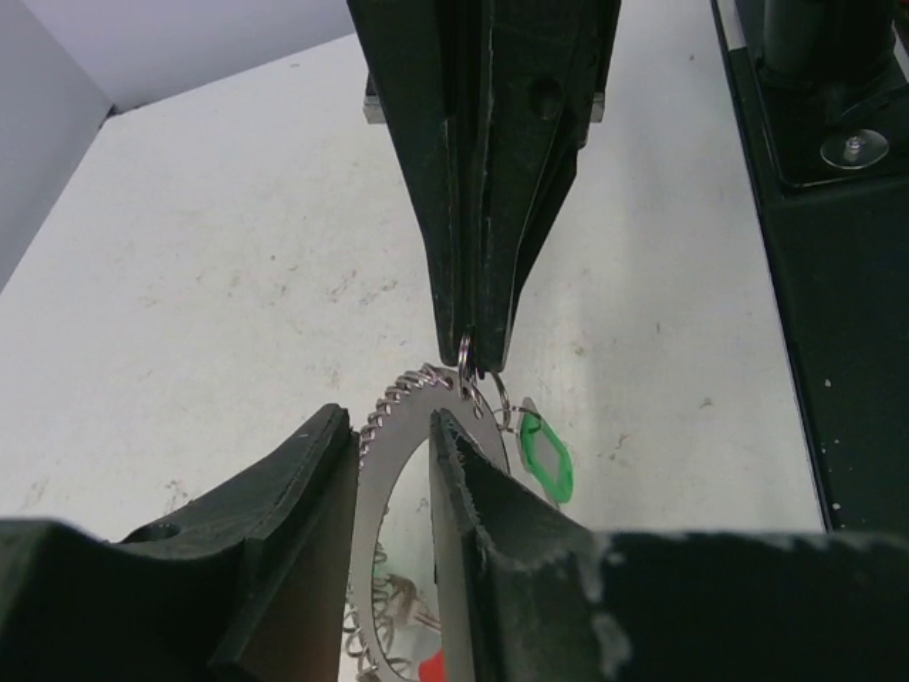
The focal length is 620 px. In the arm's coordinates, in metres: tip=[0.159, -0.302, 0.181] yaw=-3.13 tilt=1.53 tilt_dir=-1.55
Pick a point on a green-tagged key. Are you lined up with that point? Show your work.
Green-tagged key: at (530, 429)
Spot straight below the gripper: (542, 597)
Gap right in the image: about 0.020 m
Gap up in the image: about 0.031 m
Image right, in the arm's axes = (cos(yaw), sin(yaw)) = (cos(-3.13), sin(-3.13)) = (-1.000, -0.012)
Image up, in the arm's axes = (-sin(yaw), cos(yaw)) = (0.012, -1.000)
Move = gap right * image right + gap up * image up = 0.020 * (-1.000, -0.012) + 0.031 * (0.012, -1.000) = (-0.020, -0.031) m
New position = tip + move = (0.159, -0.302) + (-0.020, -0.031) = (0.139, -0.333) m
Distance to move = sqrt((-0.020)^2 + (-0.031)^2) = 0.037 m
Lined up (within 0.02 m)? 0.037 >= 0.02, so no
